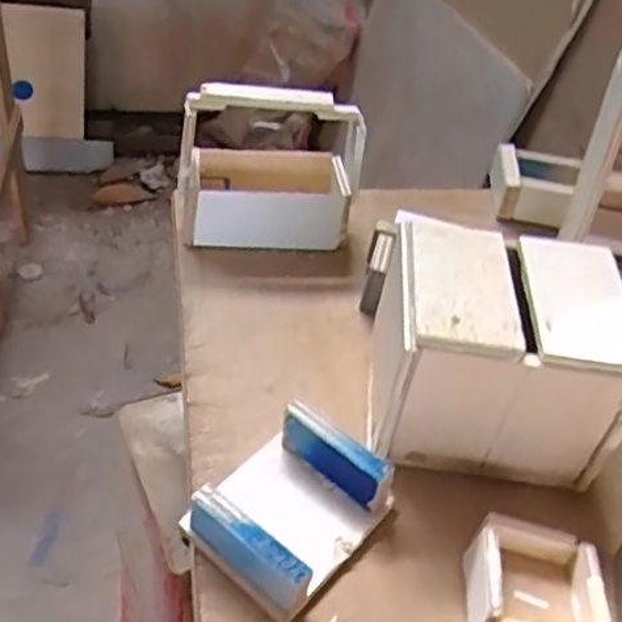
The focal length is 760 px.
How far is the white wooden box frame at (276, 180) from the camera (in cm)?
74.4
